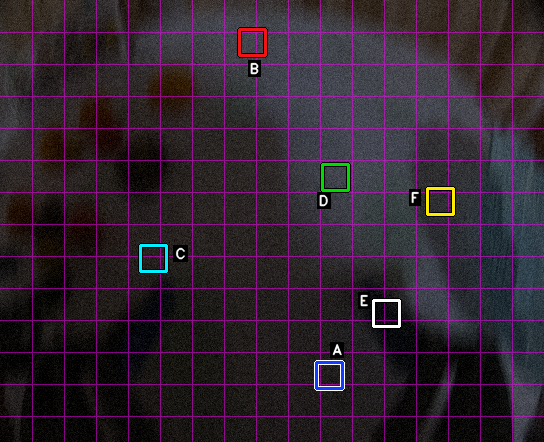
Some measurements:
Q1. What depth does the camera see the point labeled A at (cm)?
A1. 9.4

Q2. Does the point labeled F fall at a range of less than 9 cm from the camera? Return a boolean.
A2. False

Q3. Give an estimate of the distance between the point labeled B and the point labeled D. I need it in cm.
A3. 23.5

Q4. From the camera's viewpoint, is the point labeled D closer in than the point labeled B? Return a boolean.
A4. True

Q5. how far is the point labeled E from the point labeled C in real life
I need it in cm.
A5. 12.3

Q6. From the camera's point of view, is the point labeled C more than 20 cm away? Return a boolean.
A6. False

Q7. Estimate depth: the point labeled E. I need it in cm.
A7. 8.0

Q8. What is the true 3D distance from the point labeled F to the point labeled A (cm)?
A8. 14.0

